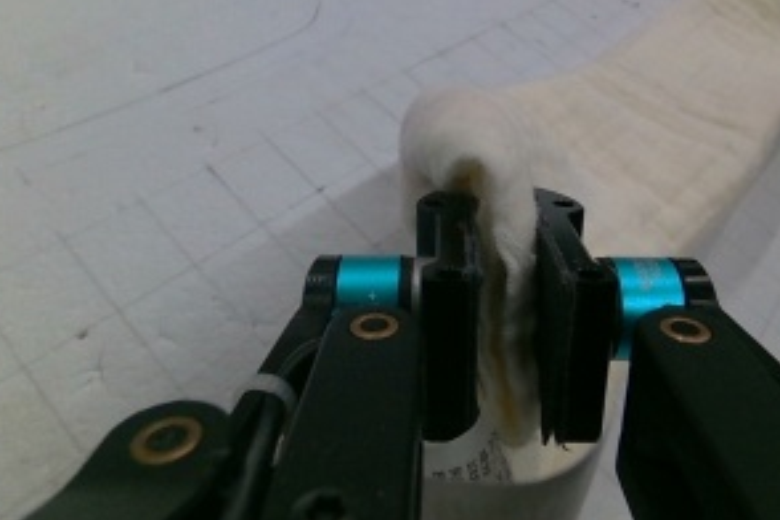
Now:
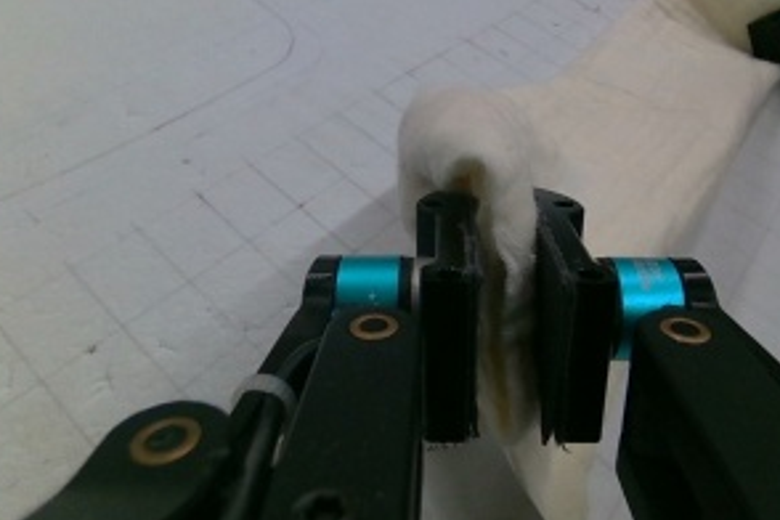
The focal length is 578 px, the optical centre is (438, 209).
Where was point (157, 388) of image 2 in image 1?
[154, 384]
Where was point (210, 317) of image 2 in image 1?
[217, 307]
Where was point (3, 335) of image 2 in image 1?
out of view
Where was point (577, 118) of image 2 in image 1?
[615, 119]
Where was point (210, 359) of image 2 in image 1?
[215, 355]
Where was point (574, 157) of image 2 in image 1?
[612, 163]
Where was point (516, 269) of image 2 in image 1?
moved
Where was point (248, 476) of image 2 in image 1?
on the gripper
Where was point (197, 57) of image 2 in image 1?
[214, 14]
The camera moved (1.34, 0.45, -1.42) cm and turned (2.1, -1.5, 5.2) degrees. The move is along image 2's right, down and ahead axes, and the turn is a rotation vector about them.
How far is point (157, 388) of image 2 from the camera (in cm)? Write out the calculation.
In image 1: (154, 384)
Lens distortion: small
Without the rotation = (154, 384) rotated by (-2.1, 1.5, -5.2) degrees = (187, 430)
Shift in y = 430 - 388 = 42 px
Pixels from centre = 430 - 209 = 221 px
Depth = (focal length × move down - pixels from centre × move ahead) / shift = (578 × 0.45 - 221 × (-1.42)) / 42 = (260.1 - (-313.82)) / 42 = 573.92 / 42 = 13.7 cm
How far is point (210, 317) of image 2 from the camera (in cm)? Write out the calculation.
In image 1: (217, 307)
Lens distortion: small
Without the rotation = (217, 307) rotated by (-2.1, 1.5, -5.2) degrees = (243, 347)
Shift in x = 243 - 210 = 33 px
Pixels from centre = 243 - 438 = -195 px
Depth = (focal length × move right - pixels from centre × move ahead) / shift = (578 × 1.34 - (-195) × (-1.42)) / 33 = (774.52 - 276.9) / 33 = 497.62 / 33 = 15.1 cm
